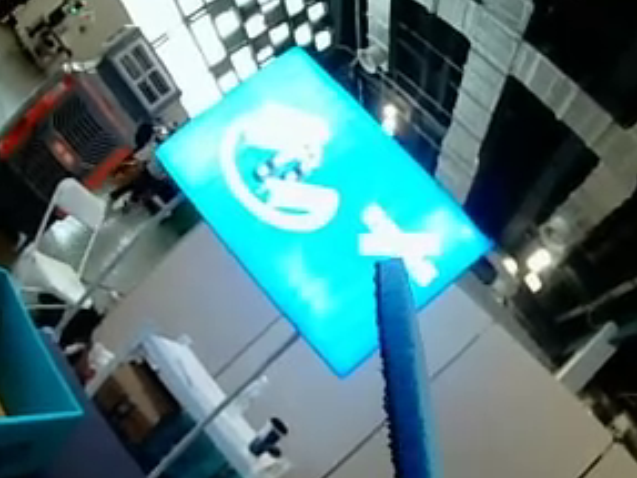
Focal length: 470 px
(1) Relative to the camera, is pixel 487,390 farther off than pixel 205,294?
Solution: no
(2) Tell me the distance between the camera and pixel 172,94. Give it in feet. Digits only.
Solution: 9.8
(3) Depth comparison between pixel 380,459 and pixel 604,303: which is farther?
Solution: pixel 604,303
